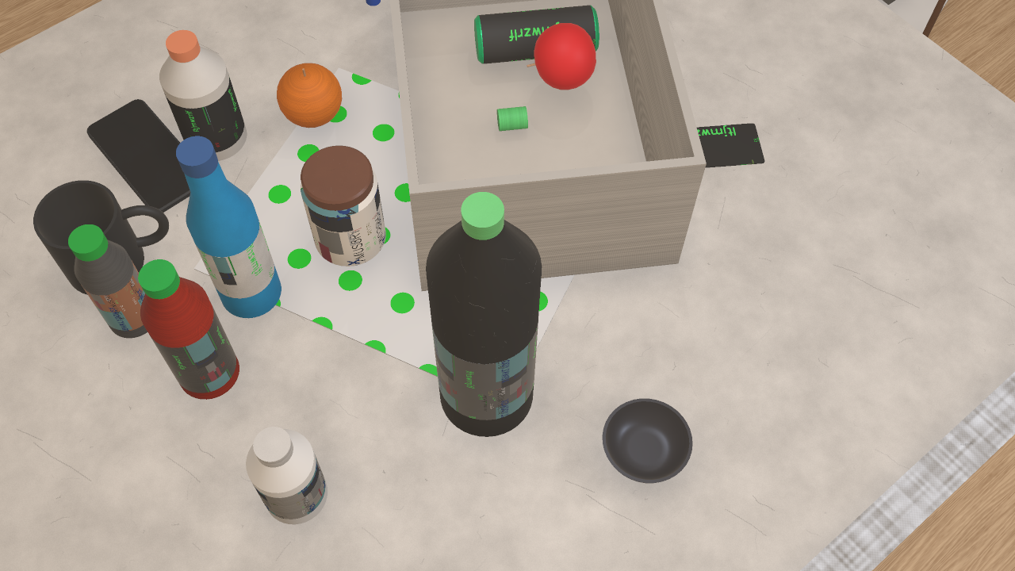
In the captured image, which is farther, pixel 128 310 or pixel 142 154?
pixel 142 154

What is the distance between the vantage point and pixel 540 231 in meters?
1.011

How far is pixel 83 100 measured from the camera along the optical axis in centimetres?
119.8

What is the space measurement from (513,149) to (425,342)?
24.6 centimetres

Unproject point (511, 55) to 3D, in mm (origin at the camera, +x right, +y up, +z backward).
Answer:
(4, 253, -1194)

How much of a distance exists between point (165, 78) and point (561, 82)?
0.401m

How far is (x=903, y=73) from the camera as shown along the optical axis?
1.226 meters

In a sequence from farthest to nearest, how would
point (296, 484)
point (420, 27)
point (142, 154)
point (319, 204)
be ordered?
point (420, 27) > point (142, 154) > point (319, 204) > point (296, 484)

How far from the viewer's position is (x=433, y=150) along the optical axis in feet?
3.813

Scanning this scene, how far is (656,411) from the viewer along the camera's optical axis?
100.3 cm

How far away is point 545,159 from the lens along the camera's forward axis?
115.7cm

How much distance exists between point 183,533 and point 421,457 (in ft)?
0.717

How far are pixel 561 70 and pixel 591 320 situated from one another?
269 millimetres

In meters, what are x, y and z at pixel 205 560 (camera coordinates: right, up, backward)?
(-0.263, -0.239, -0.946)

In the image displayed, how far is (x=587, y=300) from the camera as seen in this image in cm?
107.8

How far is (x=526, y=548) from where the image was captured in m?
0.954
